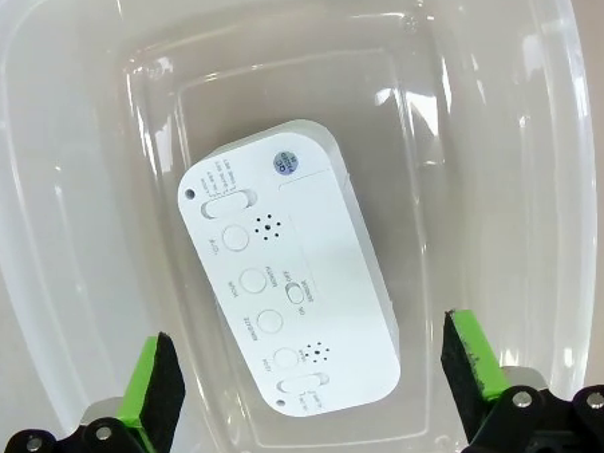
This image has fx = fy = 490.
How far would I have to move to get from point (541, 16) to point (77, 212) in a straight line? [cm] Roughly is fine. Looks like 20 centimeters.
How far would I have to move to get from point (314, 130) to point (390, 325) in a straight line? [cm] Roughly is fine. Looks like 10 centimeters.
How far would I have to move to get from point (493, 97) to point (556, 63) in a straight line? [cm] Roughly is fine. Looks like 10 centimeters.
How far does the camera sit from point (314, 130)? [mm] Roughly 216 millimeters.
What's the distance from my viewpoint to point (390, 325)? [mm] 226 millimeters.
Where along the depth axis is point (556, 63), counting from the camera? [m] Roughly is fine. Roughly 0.13 meters.
